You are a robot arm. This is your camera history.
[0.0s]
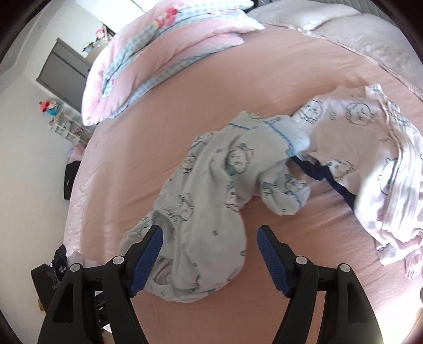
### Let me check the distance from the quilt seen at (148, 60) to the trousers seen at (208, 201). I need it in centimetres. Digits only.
62.7

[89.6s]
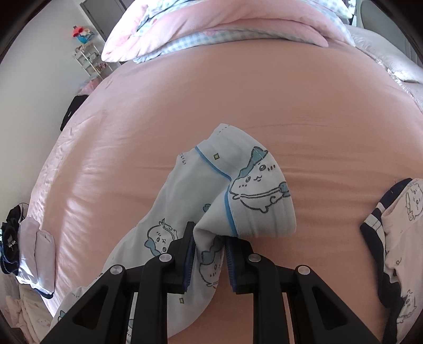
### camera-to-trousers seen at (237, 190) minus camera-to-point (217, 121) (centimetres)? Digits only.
-11.4

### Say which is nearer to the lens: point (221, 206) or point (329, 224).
point (221, 206)

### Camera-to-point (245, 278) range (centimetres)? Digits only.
6.3

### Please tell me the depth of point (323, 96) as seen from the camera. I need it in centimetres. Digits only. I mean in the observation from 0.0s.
16.9

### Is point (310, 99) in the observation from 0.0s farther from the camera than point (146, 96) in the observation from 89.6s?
nope

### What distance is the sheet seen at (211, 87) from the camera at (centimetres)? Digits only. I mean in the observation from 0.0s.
36.9

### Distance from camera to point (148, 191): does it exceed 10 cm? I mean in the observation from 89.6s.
yep

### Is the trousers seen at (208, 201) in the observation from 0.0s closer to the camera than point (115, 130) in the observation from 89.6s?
yep

